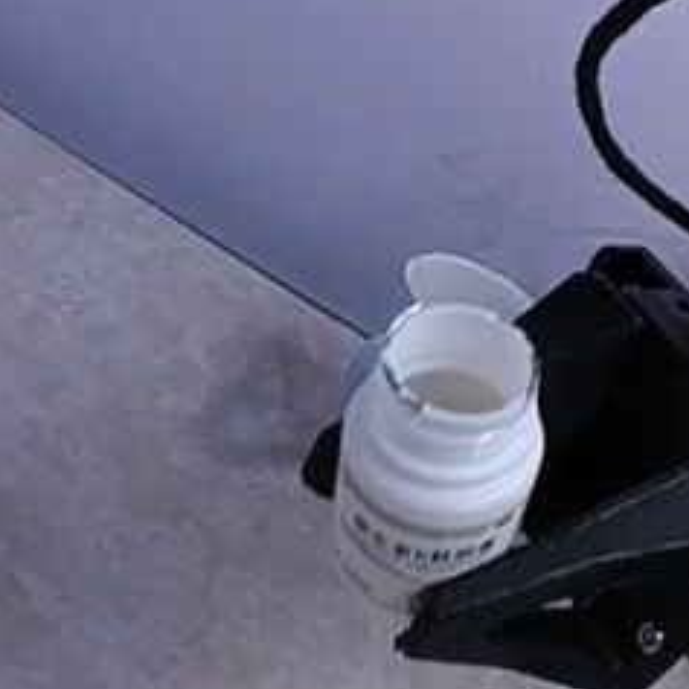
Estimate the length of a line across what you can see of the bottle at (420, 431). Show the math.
Real span ≈ 3.3 cm
Endpoints: (345, 411), (541, 464)
Apparent span = sqrt((541 - 345)^2 + (464 - 411)^2) = 203 px
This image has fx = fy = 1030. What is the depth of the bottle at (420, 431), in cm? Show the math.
Distance from the camera = focal length * real span / apparent span = 1030 * 3.3 / 203 = 16.7 cm
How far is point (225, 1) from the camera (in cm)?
71.7
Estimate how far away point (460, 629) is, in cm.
16.8
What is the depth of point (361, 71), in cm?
69.5
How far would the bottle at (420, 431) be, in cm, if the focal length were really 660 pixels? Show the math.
Distance from the camera = focal length * real span / apparent span = 660 * 3.3 / 203 = 10.7 cm
